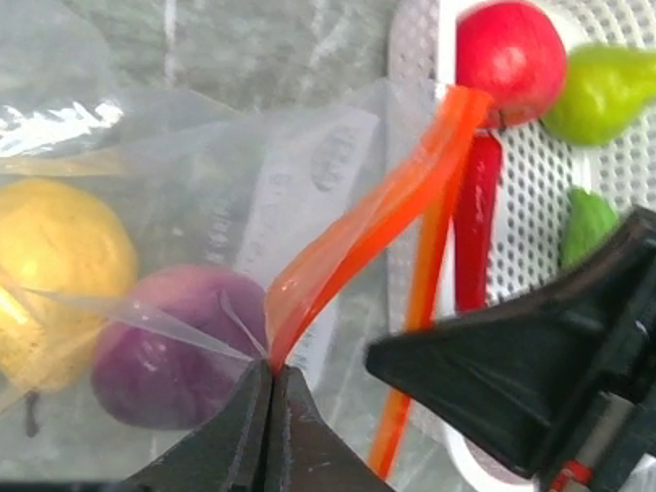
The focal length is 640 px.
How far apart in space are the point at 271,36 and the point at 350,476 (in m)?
0.343

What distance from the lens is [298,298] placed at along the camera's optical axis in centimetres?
14.6

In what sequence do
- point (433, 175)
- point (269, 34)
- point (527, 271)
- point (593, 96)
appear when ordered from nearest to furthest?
point (433, 175), point (269, 34), point (593, 96), point (527, 271)

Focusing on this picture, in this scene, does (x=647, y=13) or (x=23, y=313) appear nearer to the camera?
(x=23, y=313)

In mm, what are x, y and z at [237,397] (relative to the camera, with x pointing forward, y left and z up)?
(117, 17, -29)

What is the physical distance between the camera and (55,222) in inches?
10.43

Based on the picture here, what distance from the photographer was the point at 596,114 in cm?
44.8

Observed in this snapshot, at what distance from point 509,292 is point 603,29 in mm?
209

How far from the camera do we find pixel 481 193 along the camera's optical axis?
1.390 ft

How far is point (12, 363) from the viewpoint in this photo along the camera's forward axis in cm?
25.5

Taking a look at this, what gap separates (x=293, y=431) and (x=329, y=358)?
305 millimetres

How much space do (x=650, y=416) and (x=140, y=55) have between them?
294 mm

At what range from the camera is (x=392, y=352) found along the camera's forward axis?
256 mm

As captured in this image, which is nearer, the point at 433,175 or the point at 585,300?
the point at 433,175

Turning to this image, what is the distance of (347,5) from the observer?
1.355 feet

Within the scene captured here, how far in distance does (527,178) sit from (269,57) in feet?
0.718

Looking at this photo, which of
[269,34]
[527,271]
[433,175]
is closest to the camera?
[433,175]

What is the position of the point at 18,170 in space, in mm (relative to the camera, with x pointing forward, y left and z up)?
(312, 153, 37)

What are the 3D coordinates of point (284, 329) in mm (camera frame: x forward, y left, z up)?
(141, 10, -19)

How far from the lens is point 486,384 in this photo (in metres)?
0.241

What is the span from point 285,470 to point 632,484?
585mm

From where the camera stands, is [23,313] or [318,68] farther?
[318,68]

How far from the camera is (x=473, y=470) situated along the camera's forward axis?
1.131 feet
